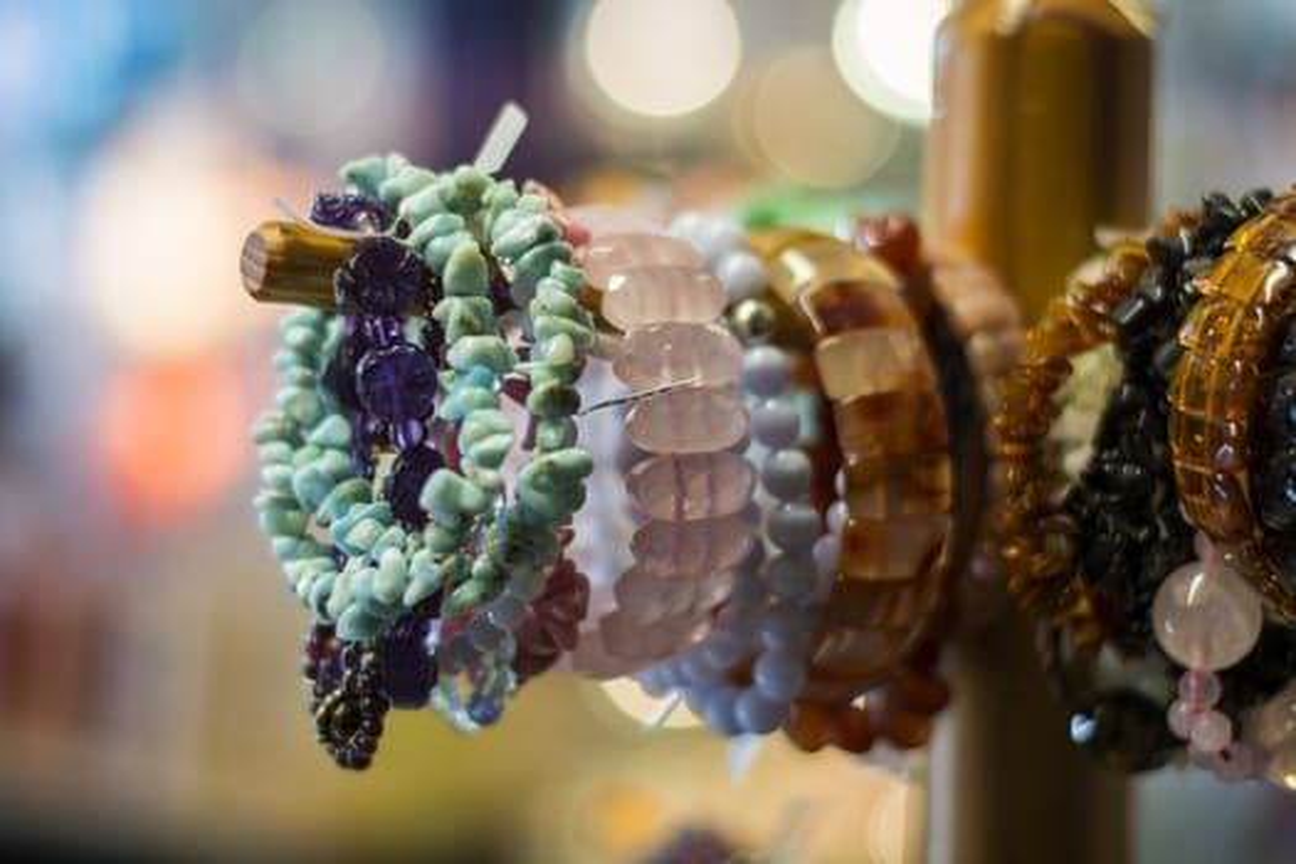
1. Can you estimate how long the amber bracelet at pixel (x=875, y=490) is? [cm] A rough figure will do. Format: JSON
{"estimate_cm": 7}
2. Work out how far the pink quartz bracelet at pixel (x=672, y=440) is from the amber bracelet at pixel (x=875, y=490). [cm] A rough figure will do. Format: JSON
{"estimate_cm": 3}
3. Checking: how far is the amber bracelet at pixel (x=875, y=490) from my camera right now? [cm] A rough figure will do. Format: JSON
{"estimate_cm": 36}
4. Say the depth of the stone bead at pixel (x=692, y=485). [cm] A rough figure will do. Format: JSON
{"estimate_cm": 34}
